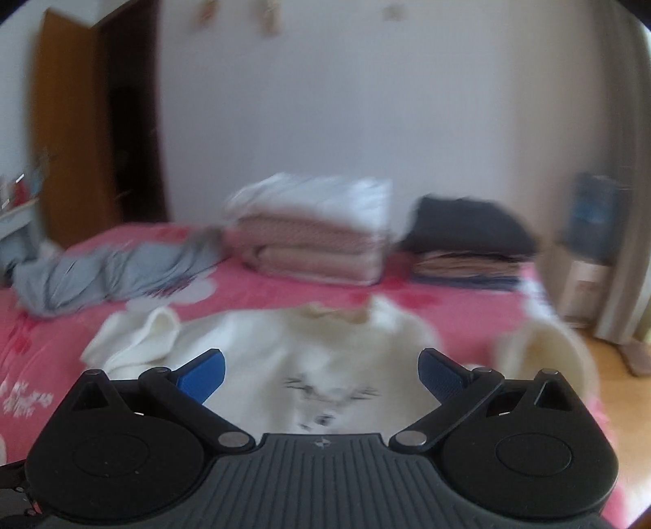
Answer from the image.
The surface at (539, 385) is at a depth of 6.9 cm.
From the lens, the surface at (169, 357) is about 34.9 cm away.
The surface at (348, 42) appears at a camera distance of 107.7 cm.
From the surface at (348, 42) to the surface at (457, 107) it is 57.7 cm.
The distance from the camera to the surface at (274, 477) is 4.7 cm.
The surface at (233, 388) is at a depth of 33.6 cm.
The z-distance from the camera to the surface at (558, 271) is 120.1 cm.
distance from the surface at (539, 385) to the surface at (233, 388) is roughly 33.2 cm
